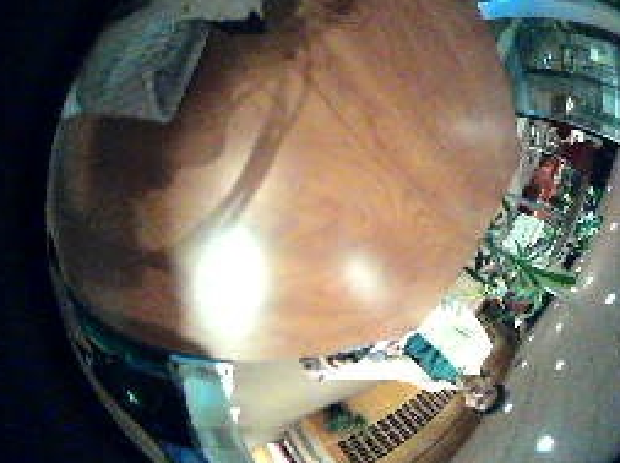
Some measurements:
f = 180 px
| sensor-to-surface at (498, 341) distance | 3.424 m |
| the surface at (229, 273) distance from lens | 0.173 m |
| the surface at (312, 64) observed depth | 0.105 m |
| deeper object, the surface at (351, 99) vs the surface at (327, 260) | the surface at (327, 260) |
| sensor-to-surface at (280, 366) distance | 1.714 m |
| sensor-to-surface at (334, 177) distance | 0.157 m |
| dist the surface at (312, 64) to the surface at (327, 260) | 0.180 m |
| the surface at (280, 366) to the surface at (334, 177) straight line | 2.133 m |
